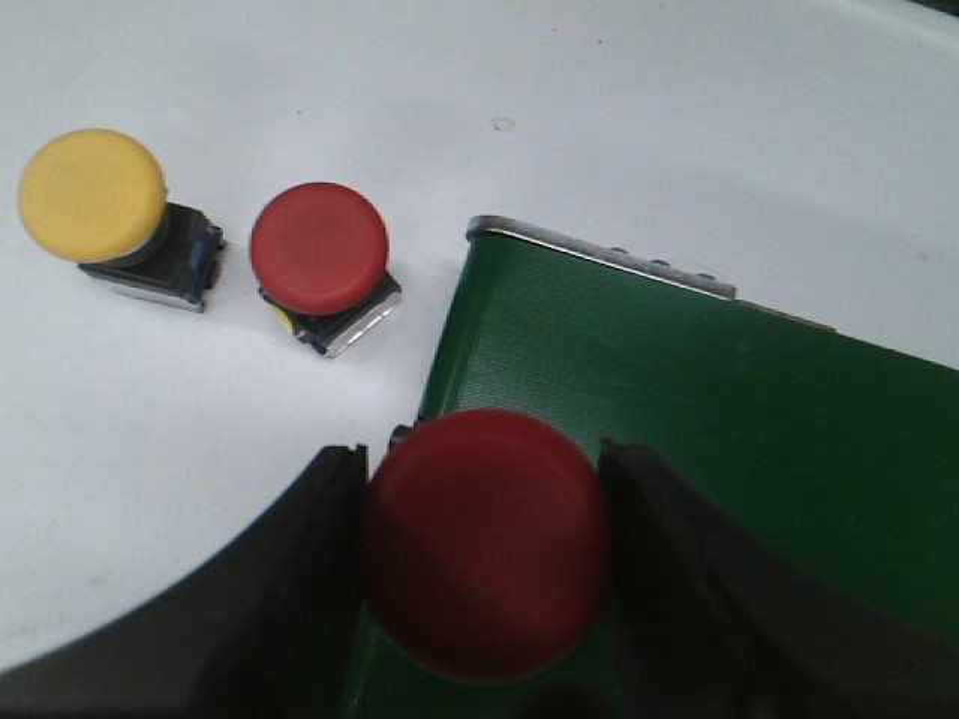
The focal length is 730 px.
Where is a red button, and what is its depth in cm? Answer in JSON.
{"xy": [318, 243], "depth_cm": 20.6}
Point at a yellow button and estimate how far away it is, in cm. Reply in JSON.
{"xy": [92, 187], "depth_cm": 20.2}
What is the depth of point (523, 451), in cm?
11.0
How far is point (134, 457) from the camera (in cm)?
26.0
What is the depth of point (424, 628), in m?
0.10
